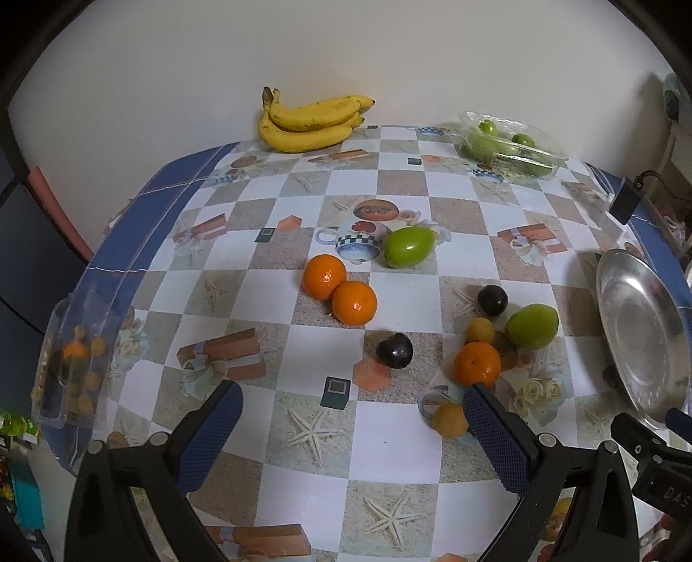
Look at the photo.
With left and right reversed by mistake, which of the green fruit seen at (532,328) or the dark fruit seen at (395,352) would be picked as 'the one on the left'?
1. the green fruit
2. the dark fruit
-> 1.
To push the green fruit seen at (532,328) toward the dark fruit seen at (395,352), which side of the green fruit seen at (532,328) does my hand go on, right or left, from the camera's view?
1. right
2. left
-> 1.
